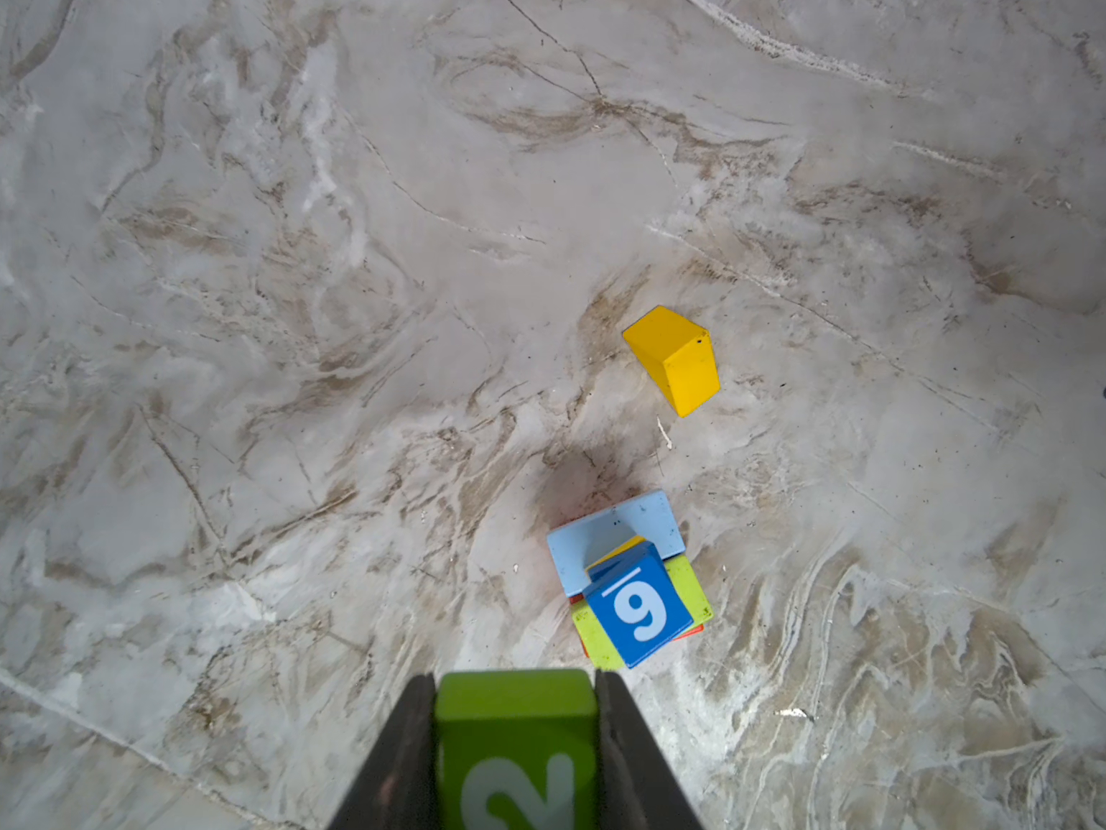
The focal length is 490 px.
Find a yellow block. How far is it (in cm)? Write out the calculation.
Pixel: (671, 346)
Edge pixels: (649, 312), (710, 397)
Size in the image = √((710 - 649)² + (397 - 312)²) = 105 px
Physical size ≈ 5.7 cm
Depth = focal length × physical size / size in the image = 490 × 5.7 / 105 = 26.6 cm
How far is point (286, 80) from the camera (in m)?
0.310
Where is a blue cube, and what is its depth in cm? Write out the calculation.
Pixel: (633, 598)
Edge pixels: (602, 624), (671, 581)
Size in the image = √((671 - 602)² + (624 - 581)²) = 81 px
Physical size ≈ 3.0 cm
Depth = focal length × physical size / size in the image = 490 × 3.0 / 81 = 18.1 cm
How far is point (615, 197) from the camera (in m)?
0.297
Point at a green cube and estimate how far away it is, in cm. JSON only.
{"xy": [513, 721], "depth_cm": 8.3}
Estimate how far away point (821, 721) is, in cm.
26.1
